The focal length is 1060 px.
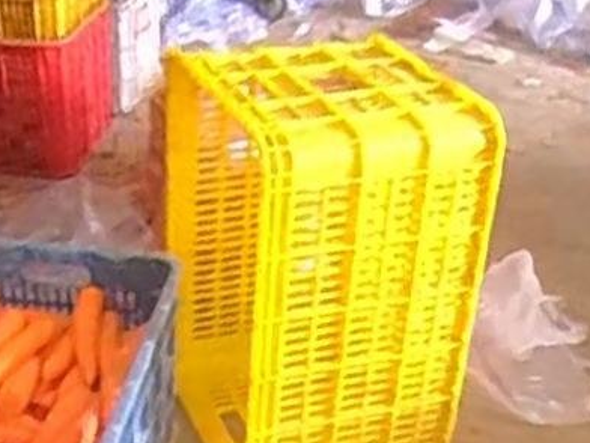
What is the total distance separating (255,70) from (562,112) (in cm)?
169.7

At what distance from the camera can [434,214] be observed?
126.4 centimetres

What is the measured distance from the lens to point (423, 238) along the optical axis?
1.270m

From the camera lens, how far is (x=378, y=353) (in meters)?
1.328

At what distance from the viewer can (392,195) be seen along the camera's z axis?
3.982 feet

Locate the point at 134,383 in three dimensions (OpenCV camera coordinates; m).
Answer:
(-0.178, 0.180, 1.155)

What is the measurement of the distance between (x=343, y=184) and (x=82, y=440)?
0.410 metres

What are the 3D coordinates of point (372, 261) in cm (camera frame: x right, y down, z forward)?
(8.9, 4.8, 124.9)

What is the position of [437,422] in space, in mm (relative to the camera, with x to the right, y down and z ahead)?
(189, 271, 1431)

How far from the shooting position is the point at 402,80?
1343 mm

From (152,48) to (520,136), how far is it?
3.243 feet

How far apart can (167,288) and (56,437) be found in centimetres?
25.3

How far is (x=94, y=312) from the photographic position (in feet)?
4.680

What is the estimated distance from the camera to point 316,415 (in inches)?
52.54

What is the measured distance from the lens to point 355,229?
3.972ft

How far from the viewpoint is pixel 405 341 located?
1.333 meters

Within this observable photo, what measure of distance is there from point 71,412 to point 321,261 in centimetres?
34.4

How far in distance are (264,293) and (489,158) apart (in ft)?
0.999
